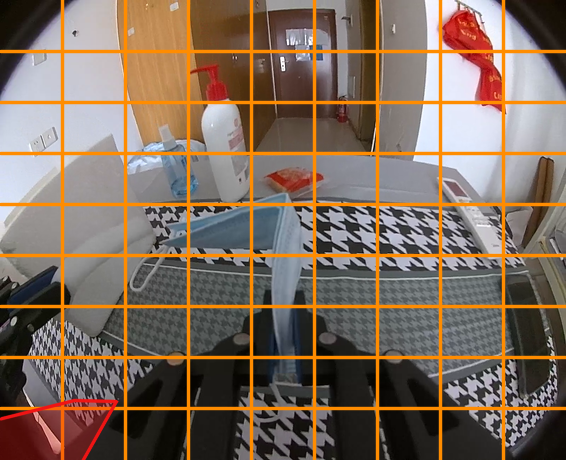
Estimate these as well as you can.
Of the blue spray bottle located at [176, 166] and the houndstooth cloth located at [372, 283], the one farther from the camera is the blue spray bottle.
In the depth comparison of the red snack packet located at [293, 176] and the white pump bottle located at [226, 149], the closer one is the white pump bottle.
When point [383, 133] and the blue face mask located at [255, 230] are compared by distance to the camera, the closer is the blue face mask located at [255, 230].
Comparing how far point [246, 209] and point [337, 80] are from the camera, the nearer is point [246, 209].
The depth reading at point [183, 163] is 314 mm.
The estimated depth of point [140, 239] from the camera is 237 mm.
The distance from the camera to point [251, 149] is 2169 mm.
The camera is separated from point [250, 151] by 2116 mm.
